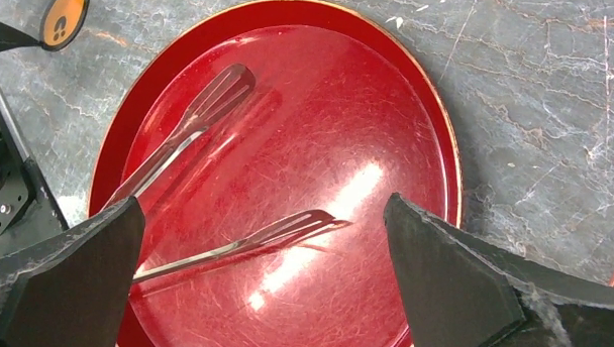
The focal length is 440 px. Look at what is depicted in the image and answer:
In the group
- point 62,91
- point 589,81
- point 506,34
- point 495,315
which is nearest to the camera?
point 495,315

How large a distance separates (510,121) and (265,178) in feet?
0.54

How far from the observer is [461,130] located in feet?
0.91

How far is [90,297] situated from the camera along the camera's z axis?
3.96 inches

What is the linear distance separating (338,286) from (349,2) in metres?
0.21

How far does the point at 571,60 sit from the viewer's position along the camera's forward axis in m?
0.26

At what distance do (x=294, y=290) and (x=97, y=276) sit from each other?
20.6 cm

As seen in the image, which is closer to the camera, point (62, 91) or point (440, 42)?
point (440, 42)

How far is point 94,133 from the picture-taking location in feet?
1.38

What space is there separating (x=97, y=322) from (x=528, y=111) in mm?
251

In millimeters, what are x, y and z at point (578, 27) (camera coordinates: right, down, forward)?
(156, -84, 262)

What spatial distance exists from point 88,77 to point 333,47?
28.0 centimetres

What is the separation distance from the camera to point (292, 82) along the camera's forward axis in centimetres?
33.1

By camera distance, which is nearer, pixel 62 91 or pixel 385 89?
pixel 385 89

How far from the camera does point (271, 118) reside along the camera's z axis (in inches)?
13.10

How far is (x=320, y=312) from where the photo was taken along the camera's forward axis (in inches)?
11.37

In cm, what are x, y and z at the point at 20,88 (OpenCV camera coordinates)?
(-34.6, -10.3, 49.3)

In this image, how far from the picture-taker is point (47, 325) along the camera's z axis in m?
0.08

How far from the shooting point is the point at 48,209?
0.43 meters

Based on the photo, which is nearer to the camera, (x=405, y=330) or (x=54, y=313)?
(x=54, y=313)

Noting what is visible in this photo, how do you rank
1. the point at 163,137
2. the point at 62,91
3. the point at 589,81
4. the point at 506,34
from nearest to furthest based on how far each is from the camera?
the point at 589,81
the point at 506,34
the point at 163,137
the point at 62,91

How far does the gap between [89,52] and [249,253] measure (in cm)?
30.1

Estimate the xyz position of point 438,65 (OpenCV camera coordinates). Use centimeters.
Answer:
(8.5, -7.1, 29.1)
